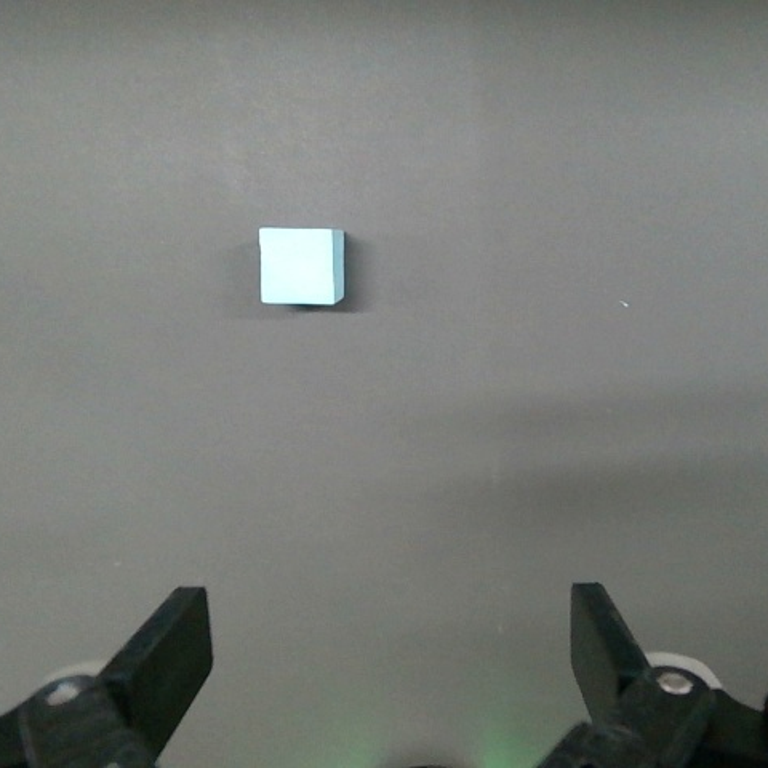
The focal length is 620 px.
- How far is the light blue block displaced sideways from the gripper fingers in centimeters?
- Just about 9.3 centimetres to the left.
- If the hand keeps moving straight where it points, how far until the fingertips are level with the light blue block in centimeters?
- Something like 33.6 centimetres.
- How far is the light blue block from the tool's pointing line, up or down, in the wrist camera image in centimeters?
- Nudge it 13.6 centimetres up.
